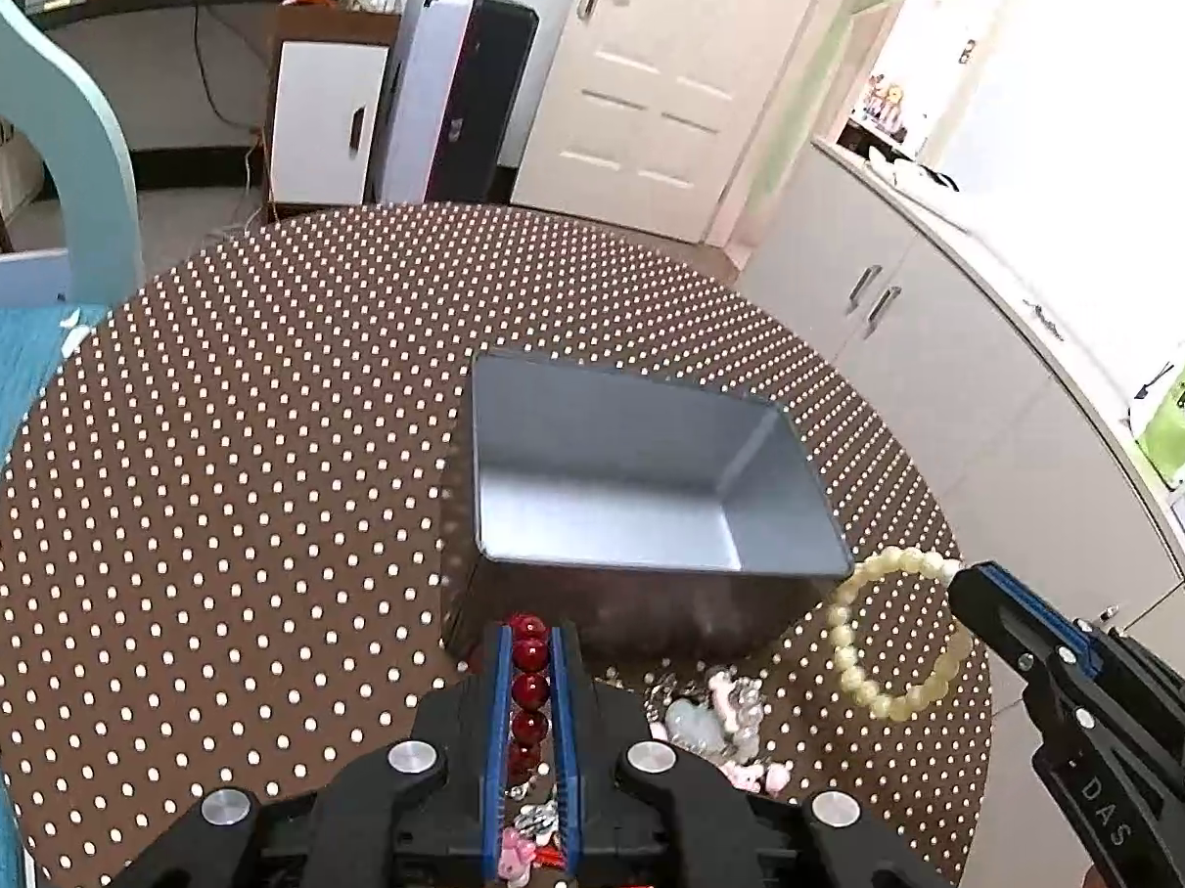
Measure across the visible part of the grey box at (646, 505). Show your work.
Physical span ≈ 11.5 cm
Endpoints: (644, 656), (648, 377)
Span in pixels = √((648 − 644)² + (656 − 377)²) = 279 px
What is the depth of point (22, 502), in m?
0.194
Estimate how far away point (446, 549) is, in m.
0.228
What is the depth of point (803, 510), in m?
0.236
